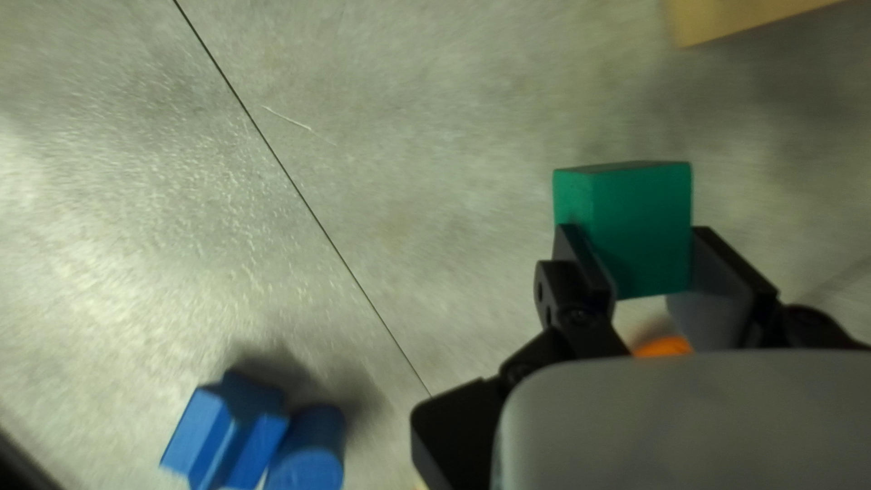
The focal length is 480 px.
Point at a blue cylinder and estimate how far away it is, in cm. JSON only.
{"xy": [313, 449], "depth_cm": 20.3}
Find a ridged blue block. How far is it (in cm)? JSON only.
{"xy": [223, 435], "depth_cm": 19.7}
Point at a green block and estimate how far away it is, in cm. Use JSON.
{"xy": [643, 223], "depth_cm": 14.0}
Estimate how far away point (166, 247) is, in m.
0.211
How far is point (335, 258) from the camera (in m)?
0.224
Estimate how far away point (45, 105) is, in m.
0.193
